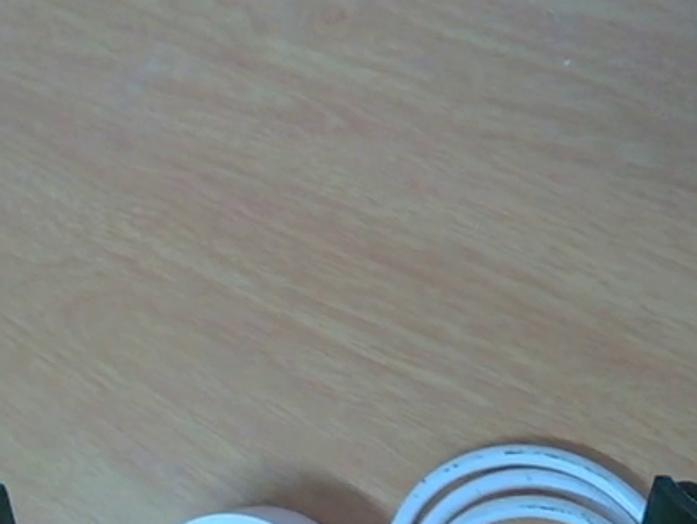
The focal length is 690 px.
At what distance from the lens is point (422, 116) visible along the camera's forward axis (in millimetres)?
297

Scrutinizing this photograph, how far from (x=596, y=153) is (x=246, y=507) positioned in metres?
0.198

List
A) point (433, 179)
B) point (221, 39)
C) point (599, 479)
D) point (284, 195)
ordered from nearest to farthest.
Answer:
point (599, 479), point (433, 179), point (284, 195), point (221, 39)

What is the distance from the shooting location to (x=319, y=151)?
311 millimetres

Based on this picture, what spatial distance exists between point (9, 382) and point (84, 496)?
76 mm

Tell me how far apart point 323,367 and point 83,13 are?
9.95 inches

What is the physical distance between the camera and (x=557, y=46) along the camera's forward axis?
28.5 cm

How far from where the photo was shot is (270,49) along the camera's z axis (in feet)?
1.096

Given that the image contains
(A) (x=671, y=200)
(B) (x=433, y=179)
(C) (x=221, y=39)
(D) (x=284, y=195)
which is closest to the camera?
(A) (x=671, y=200)

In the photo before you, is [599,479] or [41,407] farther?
[41,407]

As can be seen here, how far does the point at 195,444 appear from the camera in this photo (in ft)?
0.971

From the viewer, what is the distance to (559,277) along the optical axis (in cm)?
26.1

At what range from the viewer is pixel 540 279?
26.4cm

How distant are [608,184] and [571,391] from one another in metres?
0.079

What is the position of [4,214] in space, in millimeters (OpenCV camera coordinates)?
(-188, -26, 369)

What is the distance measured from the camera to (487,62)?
29.3cm

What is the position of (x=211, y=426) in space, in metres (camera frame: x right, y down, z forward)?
(-0.060, 0.071, 0.295)

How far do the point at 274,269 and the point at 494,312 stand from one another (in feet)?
0.321

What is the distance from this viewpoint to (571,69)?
0.920 ft

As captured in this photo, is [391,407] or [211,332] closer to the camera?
[391,407]

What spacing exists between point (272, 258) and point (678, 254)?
16.2 centimetres

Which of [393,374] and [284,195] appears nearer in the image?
[393,374]

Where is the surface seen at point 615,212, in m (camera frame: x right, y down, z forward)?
(0.099, -0.018, 0.260)
